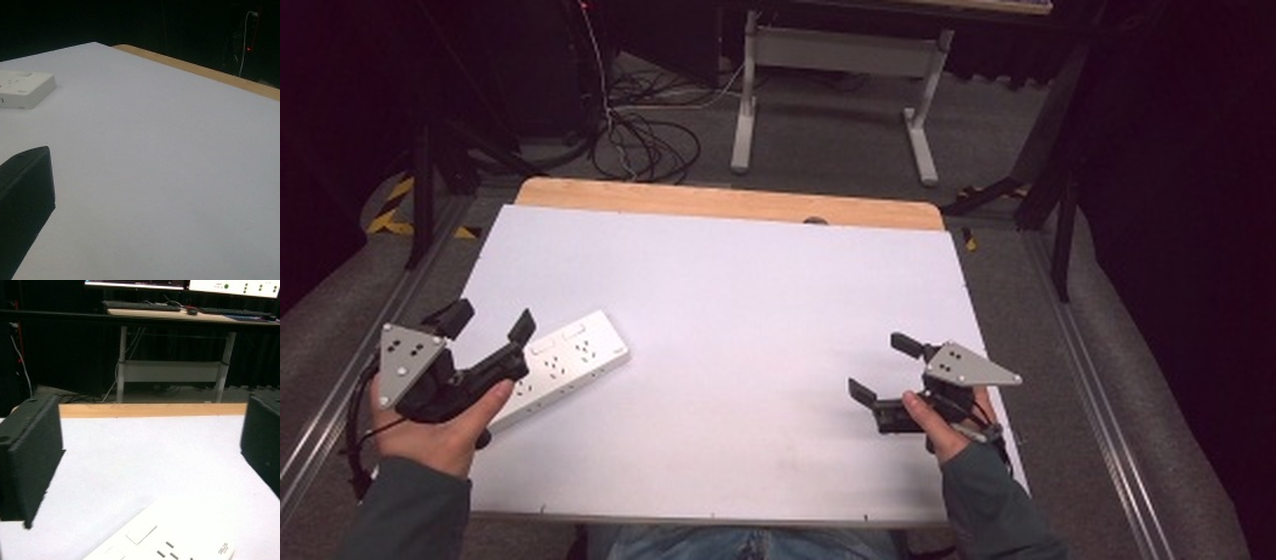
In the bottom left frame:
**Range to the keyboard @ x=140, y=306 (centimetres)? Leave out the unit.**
146.1

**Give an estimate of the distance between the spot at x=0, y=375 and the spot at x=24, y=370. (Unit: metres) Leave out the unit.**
0.394

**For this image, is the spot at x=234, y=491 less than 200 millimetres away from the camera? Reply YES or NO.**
NO

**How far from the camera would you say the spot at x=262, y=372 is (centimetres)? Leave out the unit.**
252.4

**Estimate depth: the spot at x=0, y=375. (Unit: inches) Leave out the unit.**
55.2

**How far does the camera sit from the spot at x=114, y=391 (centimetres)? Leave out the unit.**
203.5

